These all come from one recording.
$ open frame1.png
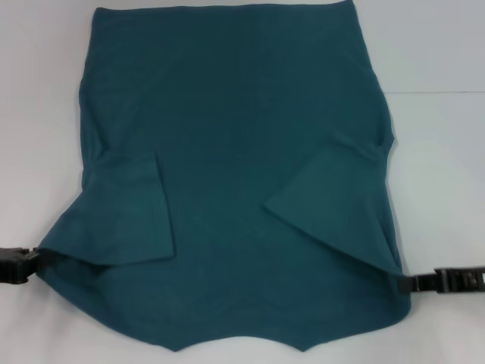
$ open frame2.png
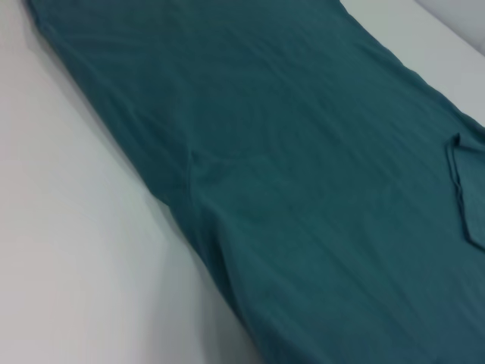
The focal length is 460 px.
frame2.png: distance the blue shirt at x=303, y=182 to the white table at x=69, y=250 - 19.7 centimeters
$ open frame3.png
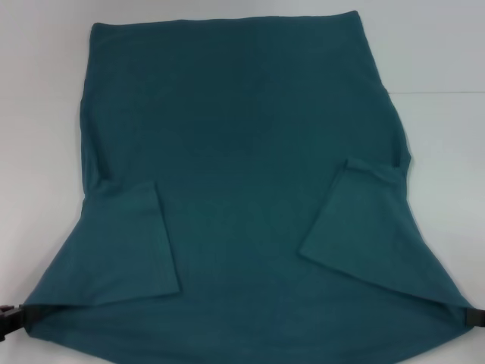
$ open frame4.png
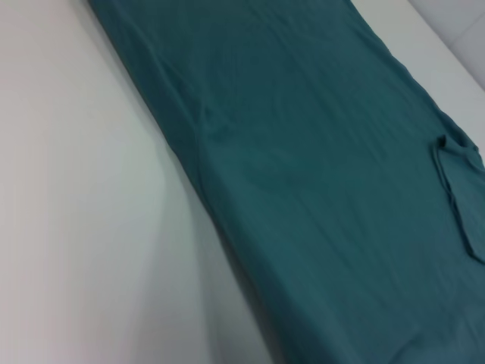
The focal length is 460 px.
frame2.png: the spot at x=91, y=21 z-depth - 44.0 centimeters
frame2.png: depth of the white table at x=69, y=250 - 25.3 centimeters
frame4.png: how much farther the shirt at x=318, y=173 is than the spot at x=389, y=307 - 5.4 centimeters
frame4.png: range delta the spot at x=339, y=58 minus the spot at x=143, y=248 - 34.2 centimeters
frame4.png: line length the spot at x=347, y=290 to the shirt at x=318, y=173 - 10.6 centimeters
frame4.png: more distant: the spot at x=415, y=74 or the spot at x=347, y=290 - the spot at x=415, y=74
